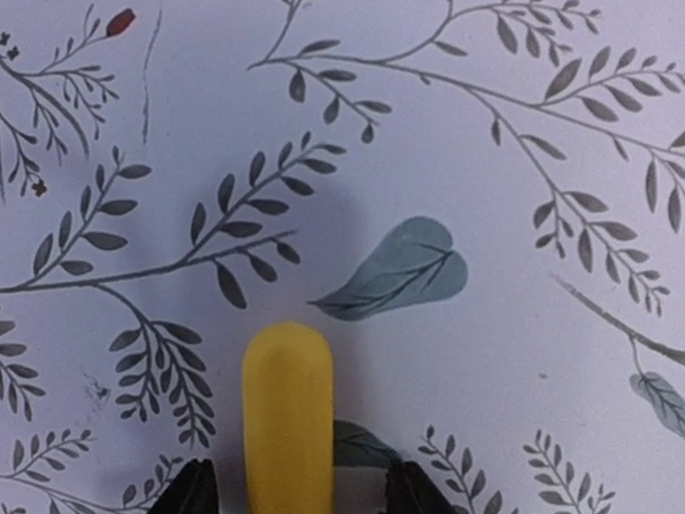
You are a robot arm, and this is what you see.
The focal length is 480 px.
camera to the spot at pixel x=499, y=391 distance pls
Approximately 99 mm

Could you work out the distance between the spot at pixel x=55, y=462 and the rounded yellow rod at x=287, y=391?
Approximately 68 mm

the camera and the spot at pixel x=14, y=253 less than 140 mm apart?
Yes

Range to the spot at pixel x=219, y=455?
Approximately 98 mm

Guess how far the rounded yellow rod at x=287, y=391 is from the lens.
Approximately 86 mm

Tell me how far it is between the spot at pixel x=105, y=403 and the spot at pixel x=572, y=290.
Approximately 109 mm

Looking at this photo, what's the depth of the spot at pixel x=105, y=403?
Approximately 98 mm

